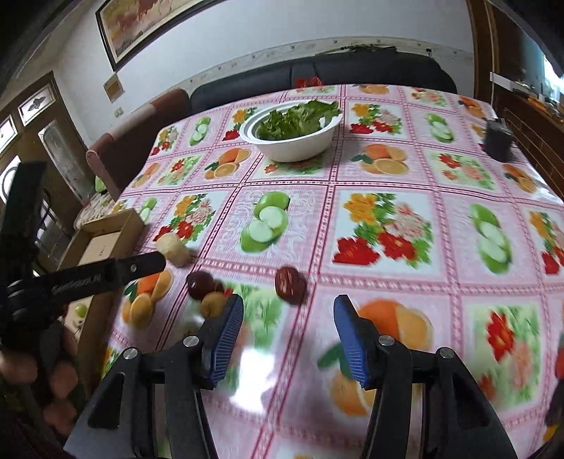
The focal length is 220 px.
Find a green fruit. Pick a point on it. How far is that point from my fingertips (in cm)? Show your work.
Where the fingertips would meet: at (289, 303), depth ≈ 12.9 cm
Green fruit: at (273, 198), depth ≈ 25.1 cm
Forward = object depth - fingertip depth = 25.1 - 12.9 = 12.2 cm
Right of the fingertips ≈ -1.8 cm
Down from the fingertips ≈ -8.9 cm
Straight-line distance = √(forward² + right² + down²) = √(12.2² + (-1.8)² + (-8.9)²) = 15.2 cm
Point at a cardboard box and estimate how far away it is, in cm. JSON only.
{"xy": [112, 236], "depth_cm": 29.6}
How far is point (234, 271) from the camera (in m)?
0.200
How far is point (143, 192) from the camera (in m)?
0.362
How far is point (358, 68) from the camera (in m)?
0.912
